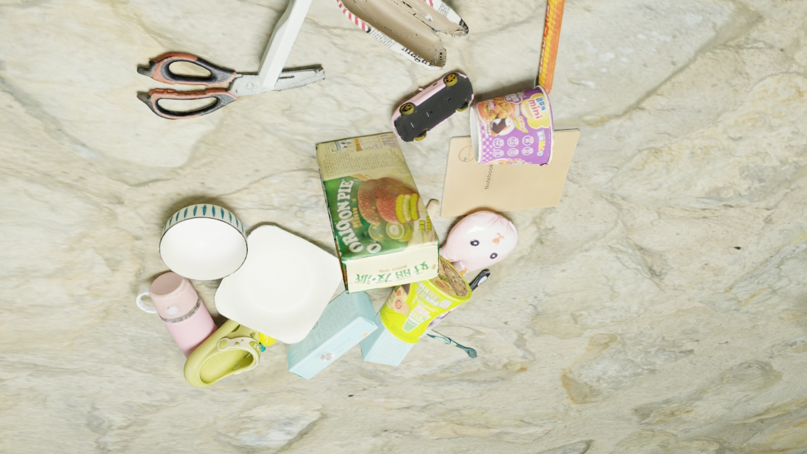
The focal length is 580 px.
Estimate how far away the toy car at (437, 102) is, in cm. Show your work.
Edges: (394, 133), (470, 82)
Real size ≈ 12.4 cm
Size in pixels = √((470 - 394)² + (133 - 82)²) = 92 px
Distance = focal length × real size / size in pixels = 580 × 12.4 / 92 = 78.2 cm
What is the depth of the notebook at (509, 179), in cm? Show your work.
Edges: (444, 176), (569, 168)
Real size ≈ 19.6 cm
Size in pixels = √((569 - 444)² + (176 - 168)²) = 125 px
Distance = focal length × real size / size in pixels = 580 × 19.6 / 125 = 90.9 cm
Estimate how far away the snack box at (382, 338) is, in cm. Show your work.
Edges: (408, 285), (363, 360)
Real size ≈ 15.9 cm
Size in pixels = √((408 - 363)² + (360 - 285)²) = 87 px
Distance = focal length × real size / size in pixels = 580 × 15.9 / 87 = 106.0 cm
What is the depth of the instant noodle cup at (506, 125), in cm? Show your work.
Edges: (470, 124), (553, 124)
Real size ≈ 11.5 cm
Size in pixels = 553 - 470 = 83 px
Distance = focal length × real size / size in pixels = 580 × 11.5 / 83 = 80.4 cm
